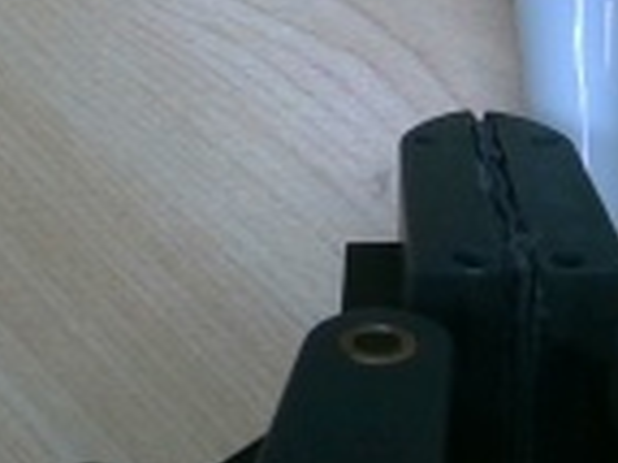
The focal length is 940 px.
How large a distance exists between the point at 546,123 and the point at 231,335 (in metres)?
0.053

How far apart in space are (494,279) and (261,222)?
57mm

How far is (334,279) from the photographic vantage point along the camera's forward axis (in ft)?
0.410

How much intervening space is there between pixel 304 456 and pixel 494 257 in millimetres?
26

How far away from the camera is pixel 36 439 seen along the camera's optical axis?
0.129 metres

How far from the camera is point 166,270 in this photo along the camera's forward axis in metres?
0.131

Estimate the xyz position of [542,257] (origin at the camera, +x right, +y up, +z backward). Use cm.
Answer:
(1.9, -0.2, -7.7)

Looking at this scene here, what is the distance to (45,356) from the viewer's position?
0.132 meters

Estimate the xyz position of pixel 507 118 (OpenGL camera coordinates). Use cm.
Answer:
(2.1, 1.2, -9.7)

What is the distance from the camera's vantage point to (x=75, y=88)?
0.467ft

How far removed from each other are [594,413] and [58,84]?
0.318 feet

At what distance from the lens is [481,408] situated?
0.080 m

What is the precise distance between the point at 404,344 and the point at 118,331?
66 millimetres

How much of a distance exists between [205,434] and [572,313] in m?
0.062

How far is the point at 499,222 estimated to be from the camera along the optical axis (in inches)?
3.27

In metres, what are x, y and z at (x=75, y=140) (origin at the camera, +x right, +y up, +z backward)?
(-0.033, 0.014, -0.140)

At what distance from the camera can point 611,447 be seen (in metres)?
0.076

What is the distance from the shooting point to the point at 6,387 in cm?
13.2
